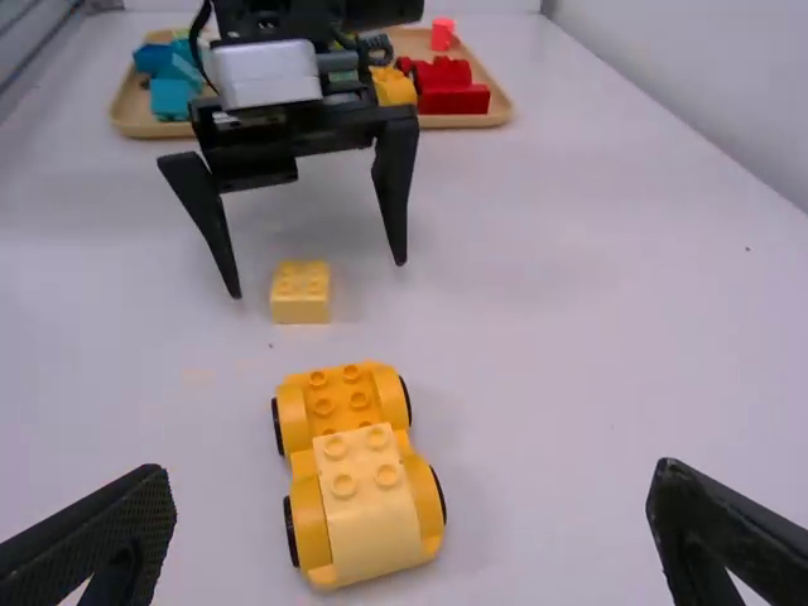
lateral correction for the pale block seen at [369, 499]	left
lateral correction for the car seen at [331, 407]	left
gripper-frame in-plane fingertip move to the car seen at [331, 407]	left 0.034 m, then down 0.063 m
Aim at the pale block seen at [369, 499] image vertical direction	down
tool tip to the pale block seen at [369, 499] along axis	0.059 m
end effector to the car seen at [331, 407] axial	0.109 m
